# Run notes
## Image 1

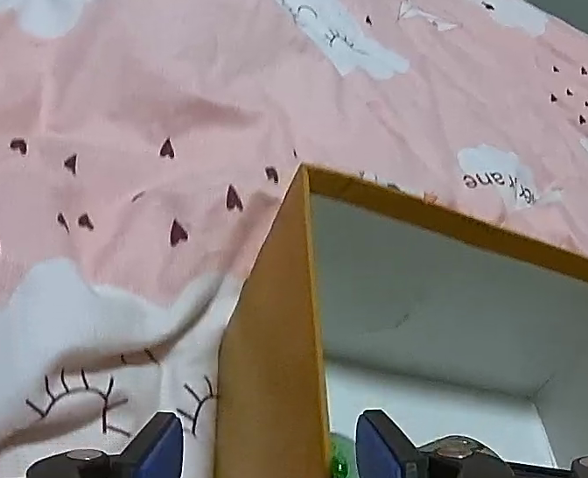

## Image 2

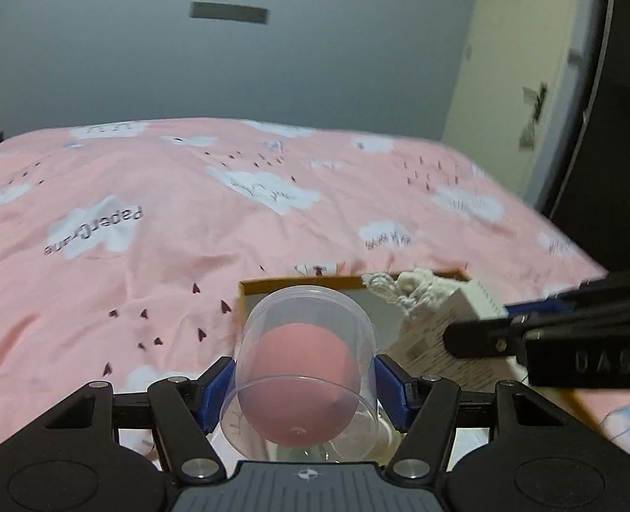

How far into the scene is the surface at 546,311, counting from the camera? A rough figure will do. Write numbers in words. One hundred forty-five millimetres
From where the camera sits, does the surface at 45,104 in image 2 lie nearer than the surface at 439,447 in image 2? No
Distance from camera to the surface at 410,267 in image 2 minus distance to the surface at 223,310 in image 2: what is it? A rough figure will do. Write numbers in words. Two hundred nine millimetres
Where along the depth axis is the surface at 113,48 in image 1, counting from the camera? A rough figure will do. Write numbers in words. Four hundred forty-three millimetres
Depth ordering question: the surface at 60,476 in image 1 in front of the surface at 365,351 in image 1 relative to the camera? Yes
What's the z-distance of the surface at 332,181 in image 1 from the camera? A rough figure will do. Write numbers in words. Two hundred eighty-five millimetres
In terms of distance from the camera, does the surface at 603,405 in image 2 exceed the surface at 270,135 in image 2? No
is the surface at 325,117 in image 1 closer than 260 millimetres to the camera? No
